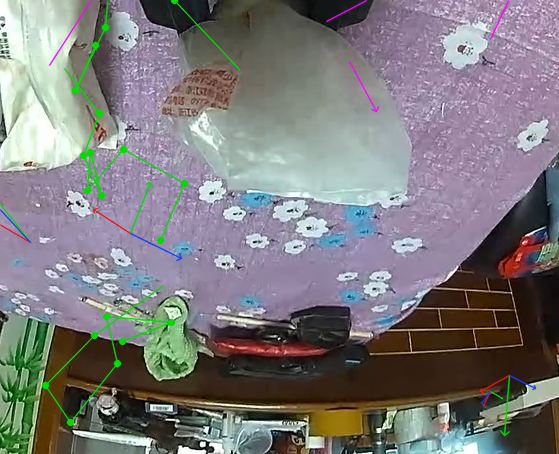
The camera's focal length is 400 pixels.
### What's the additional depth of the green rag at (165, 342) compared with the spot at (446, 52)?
Around 30.2 cm.

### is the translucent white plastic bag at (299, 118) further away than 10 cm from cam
No.

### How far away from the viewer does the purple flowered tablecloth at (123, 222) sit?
Around 29.6 cm.

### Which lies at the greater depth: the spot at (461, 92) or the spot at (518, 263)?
The spot at (518, 263).

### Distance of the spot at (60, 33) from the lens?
Around 11.2 cm.

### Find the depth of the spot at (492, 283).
Around 97.8 cm.

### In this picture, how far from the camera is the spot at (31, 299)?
Around 50.5 cm.

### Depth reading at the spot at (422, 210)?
Around 27.4 cm.

